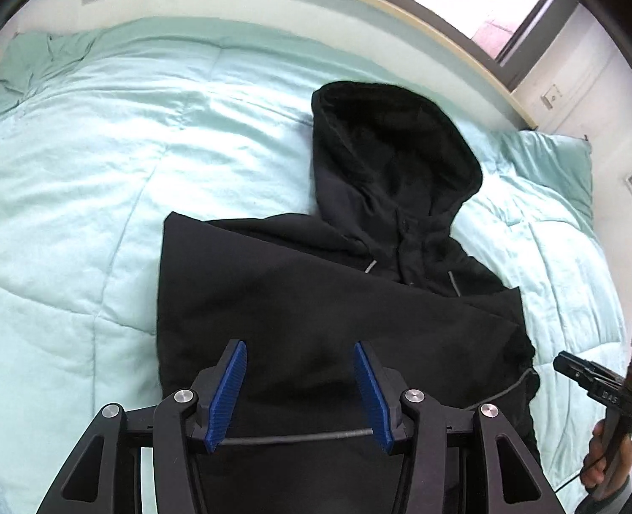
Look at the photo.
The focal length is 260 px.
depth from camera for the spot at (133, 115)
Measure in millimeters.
226 millimeters

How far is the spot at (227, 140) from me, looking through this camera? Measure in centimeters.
26.6 centimeters

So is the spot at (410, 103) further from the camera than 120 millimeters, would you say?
Yes

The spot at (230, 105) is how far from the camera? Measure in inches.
11.3 inches

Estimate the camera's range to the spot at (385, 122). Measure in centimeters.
32.8 centimeters

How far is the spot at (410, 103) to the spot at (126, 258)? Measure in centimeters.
37.3 centimeters

